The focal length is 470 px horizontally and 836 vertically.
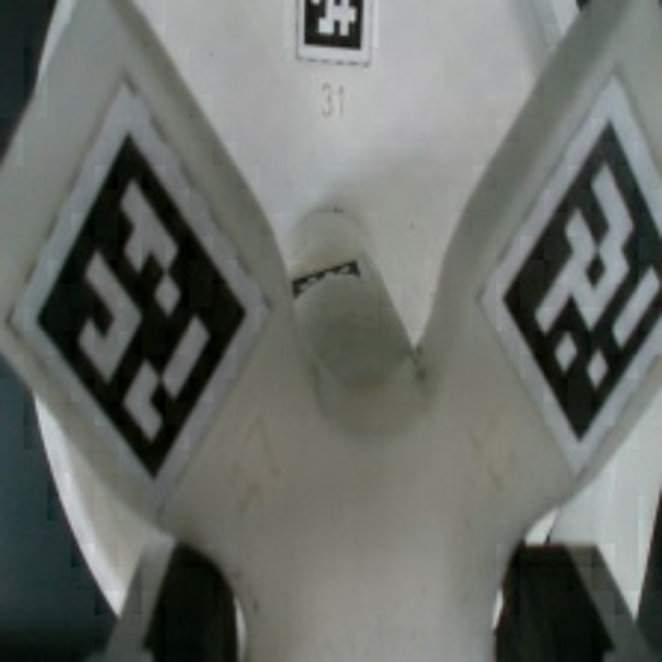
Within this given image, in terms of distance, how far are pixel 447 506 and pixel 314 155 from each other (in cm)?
11.4

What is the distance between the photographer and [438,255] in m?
0.182

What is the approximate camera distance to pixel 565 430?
0.068 meters

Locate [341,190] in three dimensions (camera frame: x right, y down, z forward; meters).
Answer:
(0.002, -0.028, 0.173)

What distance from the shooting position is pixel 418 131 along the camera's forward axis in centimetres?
17.2

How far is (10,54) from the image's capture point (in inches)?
6.17

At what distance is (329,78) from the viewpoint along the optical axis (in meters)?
0.166

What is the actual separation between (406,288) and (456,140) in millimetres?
36

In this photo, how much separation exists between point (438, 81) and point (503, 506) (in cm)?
11.8

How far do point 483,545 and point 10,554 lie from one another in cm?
19.3

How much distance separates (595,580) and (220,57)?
14.0cm

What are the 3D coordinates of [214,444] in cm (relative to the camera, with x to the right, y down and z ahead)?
(-1.7, 0.9, 6.6)

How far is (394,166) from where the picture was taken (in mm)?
174

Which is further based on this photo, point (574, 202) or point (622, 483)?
point (622, 483)

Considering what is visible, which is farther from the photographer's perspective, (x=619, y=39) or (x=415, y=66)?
(x=415, y=66)

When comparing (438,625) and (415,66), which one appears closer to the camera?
(438,625)

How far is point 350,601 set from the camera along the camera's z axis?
0.242ft

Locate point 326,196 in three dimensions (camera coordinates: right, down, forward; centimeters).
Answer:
(-0.3, -2.7, 17.3)

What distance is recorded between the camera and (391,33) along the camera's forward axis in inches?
6.50

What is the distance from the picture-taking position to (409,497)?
70 millimetres

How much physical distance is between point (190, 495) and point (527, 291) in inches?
1.95
